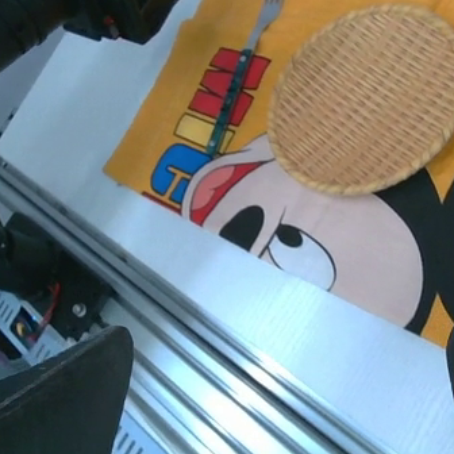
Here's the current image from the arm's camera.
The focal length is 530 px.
### Would taping a card over the left half of the image leave the round woven disc mostly uncovered?
yes

### A person stands in front of the camera, facing it. Which of their hands, left or right, is farther from the round woven disc?
right

